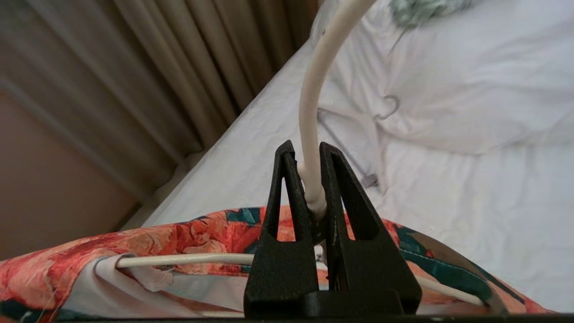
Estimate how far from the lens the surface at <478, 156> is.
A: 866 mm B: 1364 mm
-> A
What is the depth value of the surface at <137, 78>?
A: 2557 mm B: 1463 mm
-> B
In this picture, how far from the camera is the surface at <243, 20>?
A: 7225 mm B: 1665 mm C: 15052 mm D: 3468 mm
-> B
